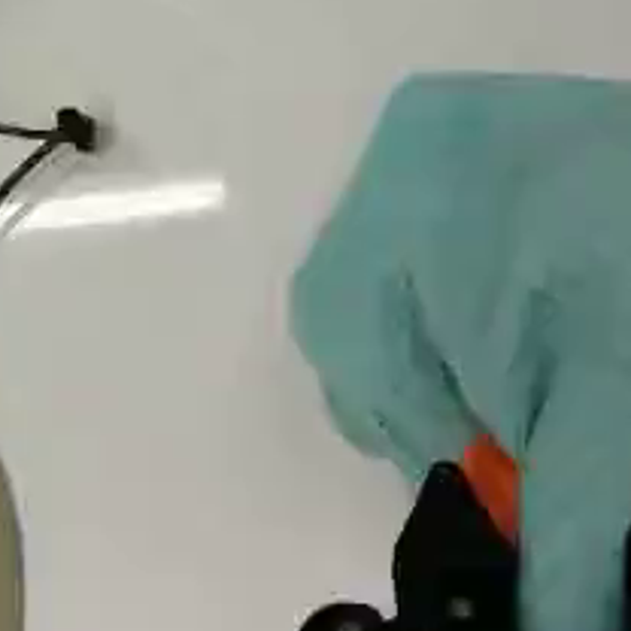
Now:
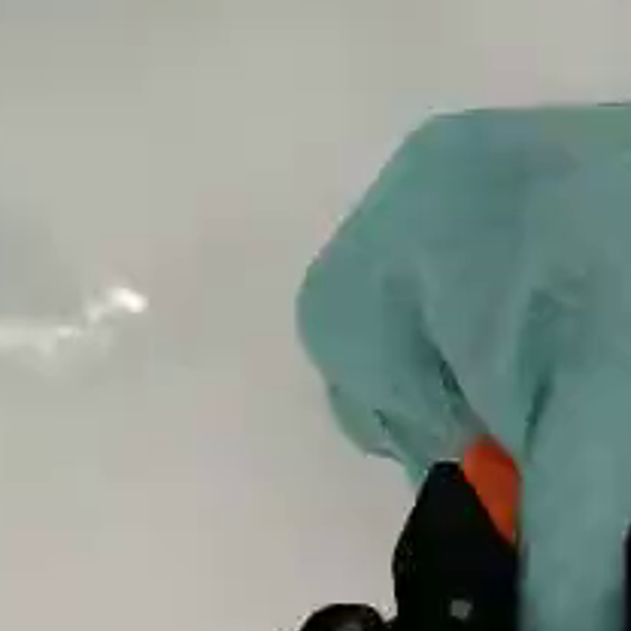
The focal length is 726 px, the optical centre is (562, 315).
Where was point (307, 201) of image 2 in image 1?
out of view
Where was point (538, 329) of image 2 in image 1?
moved
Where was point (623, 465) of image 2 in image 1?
moved
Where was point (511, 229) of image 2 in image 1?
moved
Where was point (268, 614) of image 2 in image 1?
hidden
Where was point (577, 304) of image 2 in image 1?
moved
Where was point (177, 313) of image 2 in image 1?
out of view
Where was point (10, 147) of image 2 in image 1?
out of view
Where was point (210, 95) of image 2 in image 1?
out of view
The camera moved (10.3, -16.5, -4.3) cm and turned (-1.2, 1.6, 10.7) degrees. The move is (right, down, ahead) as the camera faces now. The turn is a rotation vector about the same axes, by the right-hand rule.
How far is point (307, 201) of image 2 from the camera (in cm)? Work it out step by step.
In image 1: out of view, so can't triangulate
Estimated depth ≈ 34.0 cm
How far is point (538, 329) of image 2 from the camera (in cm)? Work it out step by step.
In image 1: it moved, so can't triangulate
Estimated depth ≈ 12.9 cm
